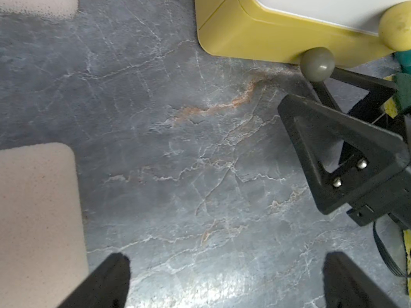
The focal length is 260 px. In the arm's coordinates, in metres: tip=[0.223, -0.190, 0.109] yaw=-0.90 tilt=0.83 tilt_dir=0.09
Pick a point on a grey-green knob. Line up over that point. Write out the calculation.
Grey-green knob: at (318, 63)
Spot straight below the gripper: (147, 224)
Error right in the image ≈ 0.112 m
Error up in the image ≈ 0.111 m
Image right, in the arm's axes = (cos(yaw), sin(yaw)) = (cos(-0.90), sin(-0.90)) = (0.622, -0.783)
Image up, in the arm's axes = (-sin(yaw), cos(yaw)) = (0.783, 0.622)
Move = error right * image right + error up * image up = 0.112 * (0.622, -0.783) + 0.111 * (0.783, 0.622) = (0.157, -0.019) m
Target = tip + move = (0.223, -0.190) + (0.157, -0.019) = (0.380, -0.209) m
Length of the move = sqrt(0.157^2 + (-0.019)^2) = 0.158 m
Lined up to begin with (within 0.02 m)? 0.158 >= 0.02, so no
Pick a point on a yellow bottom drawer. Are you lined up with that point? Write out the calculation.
Yellow bottom drawer: at (249, 38)
Spot straight below the gripper: (147, 224)
Error right in the image ≈ 0.052 m
Error up in the image ≈ 0.120 m
Image right, in the arm's axes = (cos(yaw), sin(yaw)) = (cos(-0.90), sin(-0.90)) = (0.622, -0.783)
Image up, in the arm's axes = (-sin(yaw), cos(yaw)) = (0.783, 0.622)
Move = error right * image right + error up * image up = 0.052 * (0.622, -0.783) + 0.120 * (0.783, 0.622) = (0.126, 0.034) m
Target = tip + move = (0.223, -0.190) + (0.126, 0.034) = (0.349, -0.156) m
Length of the move = sqrt(0.126^2 + 0.034^2) = 0.131 m
Lined up (within 0.02 m)? 0.131 >= 0.02, so no
